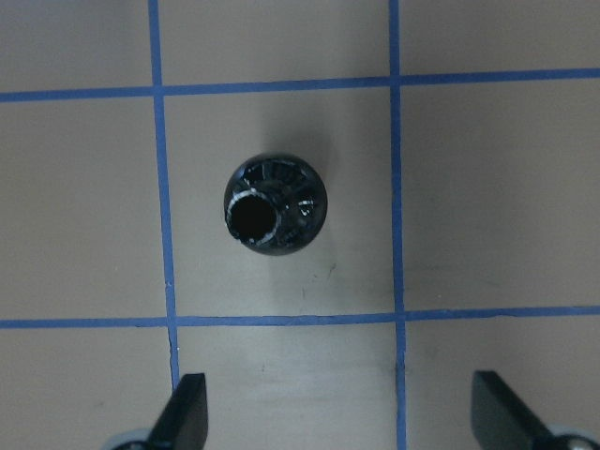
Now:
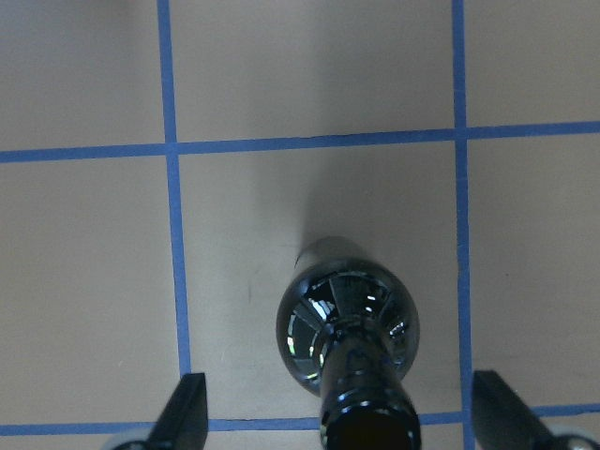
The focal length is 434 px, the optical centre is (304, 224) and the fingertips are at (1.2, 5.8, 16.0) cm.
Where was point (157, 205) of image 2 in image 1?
[146, 137]
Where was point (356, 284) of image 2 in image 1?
[284, 169]
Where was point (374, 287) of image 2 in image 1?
[297, 173]
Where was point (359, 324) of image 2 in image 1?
[277, 188]
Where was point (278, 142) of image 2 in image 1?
[245, 85]
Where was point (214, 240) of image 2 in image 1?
[193, 166]
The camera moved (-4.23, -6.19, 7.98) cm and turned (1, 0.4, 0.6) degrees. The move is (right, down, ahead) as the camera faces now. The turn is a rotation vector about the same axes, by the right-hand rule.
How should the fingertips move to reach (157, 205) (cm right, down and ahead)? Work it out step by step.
Same point in image 1: (146, 137)
Lens distortion: small
Without the rotation = (146, 137) rotated by (-1, -0.4, -0.6) degrees = (142, 146)
Disparity in y = 146 − 205 = -59 px
Pixels from centre = 146 − 224 = -78 px
Depth = (focal length × move down − pixels from centre × move ahead) / disparity = (434 × (-6.19) − (-78) × 7.98) / (-59) = (-2686.46 − (-622.44)) / (-59) = -2064.02 / (-59) = 35.0 cm
Right of the camera = (x − centre x) × depth / focal length = (157 − 304) × 35.0 / 434 = -11.9 cm
Down from the camera = (y − centre y) × depth / focal length = (205 − 224) × 35.0 / 434 = -1.5 cm
From the fingertips = (right, down, depth) − fingertips = (-11.9, -1.5, 35.0) − (1.2, 5.8, 16.0) = (-13.1, -7.3, 19.0) cm
Between the fingers? no
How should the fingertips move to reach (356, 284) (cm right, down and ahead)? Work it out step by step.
Same point in image 1: (284, 169)
Lens distortion: small
Without the rotation = (284, 169) rotated by (-1, -0.4, -0.6) degrees = (280, 177)
Disparity in y = 177 − 284 = -107 px
Pixels from centre = 177 − 224 = -47 px
Depth = (focal length × move down − pixels from centre × move ahead) / disparity = (434 × (-6.19) − (-47) × 7.98) / (-107) = (-2686.46 − (-375.06)) / (-107) = -2311.4 / (-107) = 21.6 cm
Right of the camera = (x − centre x) × depth / focal length = (356 − 304) × 21.6 / 434 = 2.6 cm
Down from the camera = (y − centre y) × depth / focal length = (284 − 224) × 21.6 / 434 = 3.0 cm
From the fingertips = (right, down, depth) − fingertips = (2.6, 3.0, 21.6) − (1.2, 5.8, 16.0) = (1.4, -2.8, 5.6) cm
Between the fingers? no
